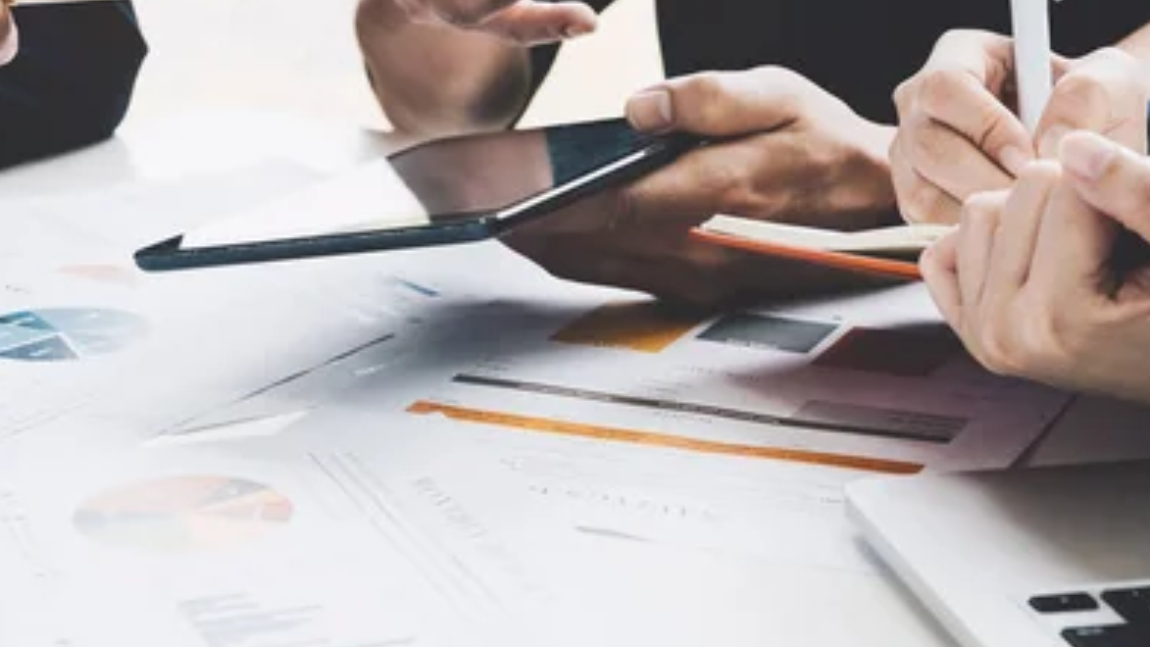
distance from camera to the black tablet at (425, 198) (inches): 41
